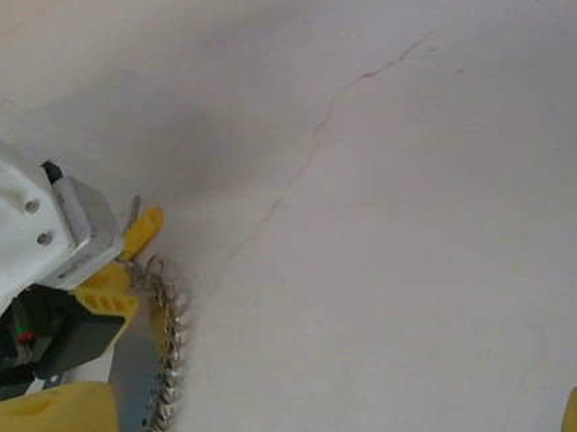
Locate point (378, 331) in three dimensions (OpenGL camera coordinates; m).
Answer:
(0.045, -0.058, -0.262)

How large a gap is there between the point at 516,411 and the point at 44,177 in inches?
9.36

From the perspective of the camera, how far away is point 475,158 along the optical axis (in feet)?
0.840

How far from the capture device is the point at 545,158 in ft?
0.769

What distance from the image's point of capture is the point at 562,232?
0.722 feet

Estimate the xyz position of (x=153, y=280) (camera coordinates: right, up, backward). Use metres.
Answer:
(-0.094, -0.045, -0.376)

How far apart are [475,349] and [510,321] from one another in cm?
2.0

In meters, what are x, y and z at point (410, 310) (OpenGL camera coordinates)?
(0.060, -0.047, -0.254)

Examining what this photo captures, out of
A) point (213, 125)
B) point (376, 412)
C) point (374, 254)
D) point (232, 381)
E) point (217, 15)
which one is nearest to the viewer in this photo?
point (376, 412)

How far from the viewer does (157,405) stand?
13.17 inches

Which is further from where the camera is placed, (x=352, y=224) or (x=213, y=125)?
(x=213, y=125)

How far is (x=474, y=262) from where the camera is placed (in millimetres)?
241

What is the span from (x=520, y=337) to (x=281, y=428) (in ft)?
0.442

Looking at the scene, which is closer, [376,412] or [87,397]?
[87,397]

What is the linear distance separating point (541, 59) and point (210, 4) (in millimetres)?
285

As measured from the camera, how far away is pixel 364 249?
28.0 centimetres

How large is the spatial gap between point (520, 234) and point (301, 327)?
126mm

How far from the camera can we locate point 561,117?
23.5 centimetres

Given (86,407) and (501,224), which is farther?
(501,224)

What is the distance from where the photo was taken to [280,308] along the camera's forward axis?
0.304 m

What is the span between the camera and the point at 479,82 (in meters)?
0.267

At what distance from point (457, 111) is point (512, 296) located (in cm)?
10.1

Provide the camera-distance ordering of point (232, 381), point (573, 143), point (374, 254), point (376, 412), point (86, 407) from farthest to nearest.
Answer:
point (232, 381) → point (374, 254) → point (376, 412) → point (573, 143) → point (86, 407)
